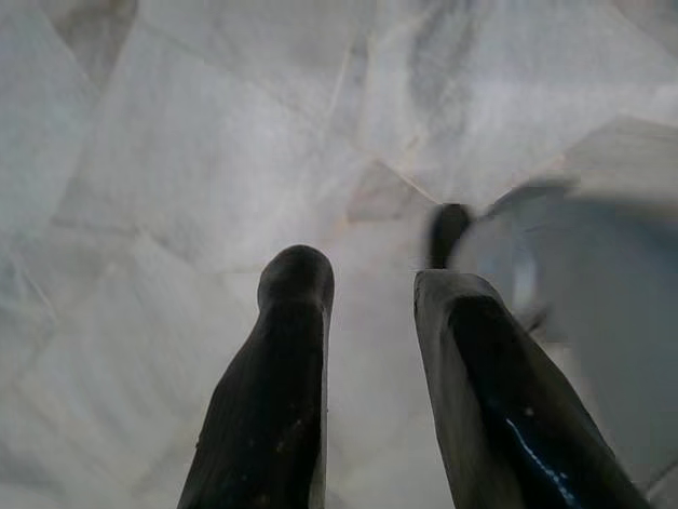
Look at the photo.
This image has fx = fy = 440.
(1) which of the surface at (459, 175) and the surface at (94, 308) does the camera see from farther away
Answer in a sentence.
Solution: That's the surface at (94, 308).
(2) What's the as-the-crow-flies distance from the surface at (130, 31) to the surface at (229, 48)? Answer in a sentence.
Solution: It comes to 145 mm.
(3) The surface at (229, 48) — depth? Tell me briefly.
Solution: Looks like 594 mm.
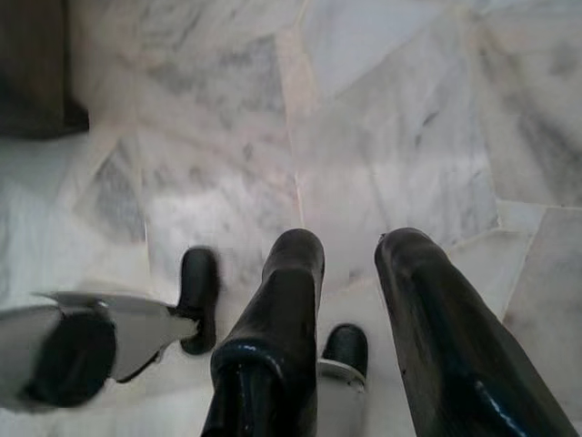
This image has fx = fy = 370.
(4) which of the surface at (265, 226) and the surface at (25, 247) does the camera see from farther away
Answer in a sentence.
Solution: That's the surface at (25, 247).
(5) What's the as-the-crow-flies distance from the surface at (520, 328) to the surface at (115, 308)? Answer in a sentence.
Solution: It comes to 580 mm.
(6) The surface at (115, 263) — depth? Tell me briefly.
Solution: Looks like 715 mm.
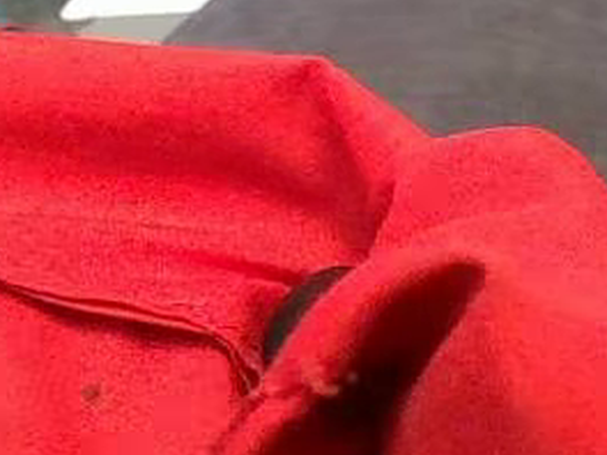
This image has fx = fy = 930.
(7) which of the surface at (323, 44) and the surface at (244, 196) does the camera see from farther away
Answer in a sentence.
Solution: That's the surface at (323, 44).
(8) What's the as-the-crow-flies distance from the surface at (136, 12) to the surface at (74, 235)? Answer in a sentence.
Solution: It comes to 798 mm.
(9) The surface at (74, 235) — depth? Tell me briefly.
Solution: Looks like 104 mm.
